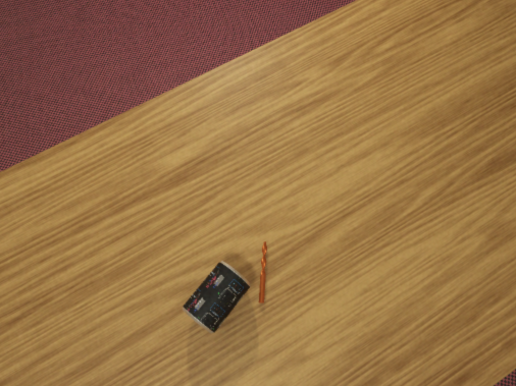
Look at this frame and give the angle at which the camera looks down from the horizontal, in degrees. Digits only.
68
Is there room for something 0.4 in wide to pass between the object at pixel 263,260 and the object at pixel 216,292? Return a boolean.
True
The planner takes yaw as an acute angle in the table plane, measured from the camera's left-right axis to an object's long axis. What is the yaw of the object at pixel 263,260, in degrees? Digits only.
86
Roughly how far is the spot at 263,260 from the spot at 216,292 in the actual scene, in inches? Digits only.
5.0
